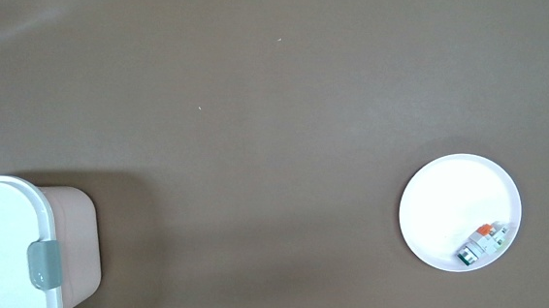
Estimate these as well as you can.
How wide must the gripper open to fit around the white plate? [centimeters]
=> 18.4 centimeters
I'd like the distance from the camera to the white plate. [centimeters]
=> 58.4 centimeters
